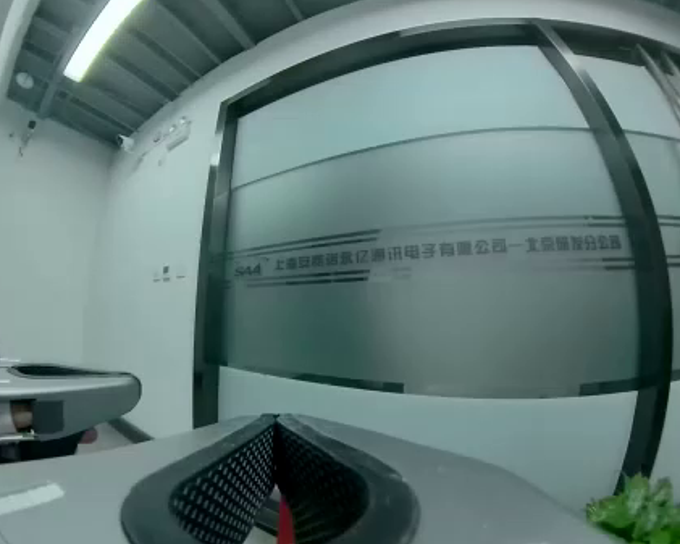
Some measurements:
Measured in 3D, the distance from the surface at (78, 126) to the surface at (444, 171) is 393 cm.
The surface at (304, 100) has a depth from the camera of 137 cm.
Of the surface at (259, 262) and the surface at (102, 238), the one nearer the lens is the surface at (259, 262).
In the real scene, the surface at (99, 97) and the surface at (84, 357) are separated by 303 cm, point to point.
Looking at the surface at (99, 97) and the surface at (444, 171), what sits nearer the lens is the surface at (444, 171).
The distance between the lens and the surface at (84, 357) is 160 cm.
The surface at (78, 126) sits 171 cm from the camera.
